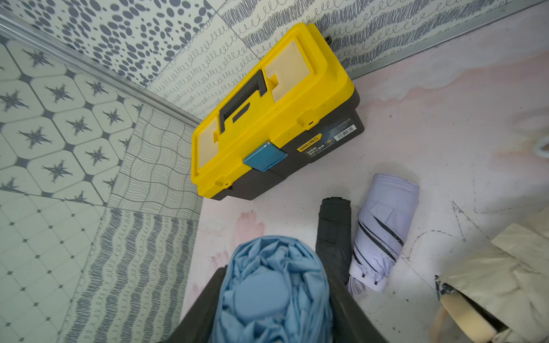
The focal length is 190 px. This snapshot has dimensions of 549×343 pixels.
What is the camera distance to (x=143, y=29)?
0.43 metres

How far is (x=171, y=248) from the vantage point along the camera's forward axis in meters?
0.64

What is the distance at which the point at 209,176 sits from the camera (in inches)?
15.26

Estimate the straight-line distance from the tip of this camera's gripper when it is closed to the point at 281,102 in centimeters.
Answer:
25.0

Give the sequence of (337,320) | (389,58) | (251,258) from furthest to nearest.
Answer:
(389,58) → (251,258) → (337,320)

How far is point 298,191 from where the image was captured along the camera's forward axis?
0.45m

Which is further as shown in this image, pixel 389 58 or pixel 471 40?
pixel 389 58

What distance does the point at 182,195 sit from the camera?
0.69 meters

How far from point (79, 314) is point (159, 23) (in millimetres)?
658

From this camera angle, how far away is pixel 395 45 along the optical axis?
39.6cm

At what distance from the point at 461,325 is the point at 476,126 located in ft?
0.82

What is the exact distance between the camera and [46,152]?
455 mm

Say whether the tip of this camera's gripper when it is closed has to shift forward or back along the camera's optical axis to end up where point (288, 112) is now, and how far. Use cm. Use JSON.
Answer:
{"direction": "forward", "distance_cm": 20.0}

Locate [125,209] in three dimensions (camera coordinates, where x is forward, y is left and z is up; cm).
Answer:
(56.0, 42.6, -11.2)

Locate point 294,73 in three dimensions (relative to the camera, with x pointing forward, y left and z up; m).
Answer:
(0.302, -0.035, 0.138)

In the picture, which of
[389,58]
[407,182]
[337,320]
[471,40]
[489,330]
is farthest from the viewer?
[389,58]

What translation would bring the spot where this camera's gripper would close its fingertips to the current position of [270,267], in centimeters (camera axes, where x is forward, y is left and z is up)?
(-1.4, 0.1, 1.1)

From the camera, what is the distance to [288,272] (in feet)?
0.25

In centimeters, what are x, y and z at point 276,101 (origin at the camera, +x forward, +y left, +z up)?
(30.9, -0.8, 9.9)

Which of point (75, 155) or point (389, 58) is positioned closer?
point (389, 58)

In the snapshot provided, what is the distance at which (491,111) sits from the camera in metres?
0.28

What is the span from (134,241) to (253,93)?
1.758ft

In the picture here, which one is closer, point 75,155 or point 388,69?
point 388,69

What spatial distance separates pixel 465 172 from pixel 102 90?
84.9 centimetres

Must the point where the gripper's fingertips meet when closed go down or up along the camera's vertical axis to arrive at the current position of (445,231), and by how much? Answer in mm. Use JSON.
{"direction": "down", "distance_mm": 33}

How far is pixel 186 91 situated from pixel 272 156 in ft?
1.40

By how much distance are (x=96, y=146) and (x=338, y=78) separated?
63.5 centimetres
